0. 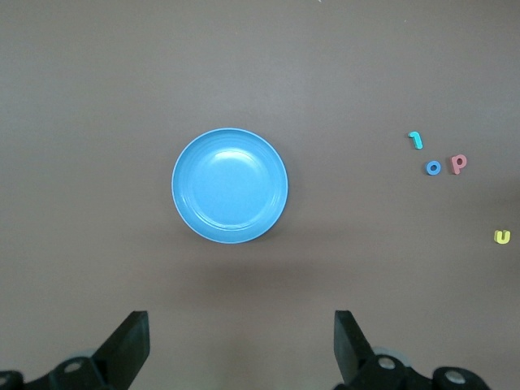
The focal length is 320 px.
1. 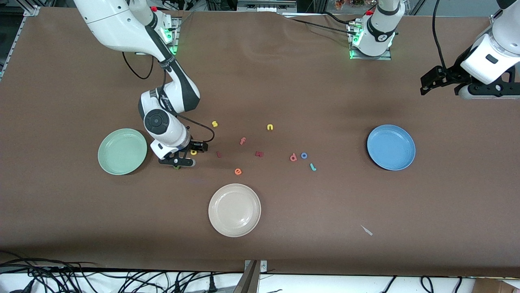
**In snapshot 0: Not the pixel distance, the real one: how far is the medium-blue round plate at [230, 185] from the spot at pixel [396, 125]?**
30.8 centimetres

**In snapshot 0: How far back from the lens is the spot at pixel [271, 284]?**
58.4 centimetres

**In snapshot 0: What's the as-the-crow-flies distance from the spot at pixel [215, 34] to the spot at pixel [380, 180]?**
37.9 centimetres

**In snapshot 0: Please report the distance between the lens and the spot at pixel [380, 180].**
55.9 centimetres

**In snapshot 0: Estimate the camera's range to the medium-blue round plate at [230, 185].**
55.3 centimetres

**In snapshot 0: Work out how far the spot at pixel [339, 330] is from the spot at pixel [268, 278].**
45.0 centimetres

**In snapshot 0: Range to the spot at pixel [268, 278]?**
58.3 centimetres

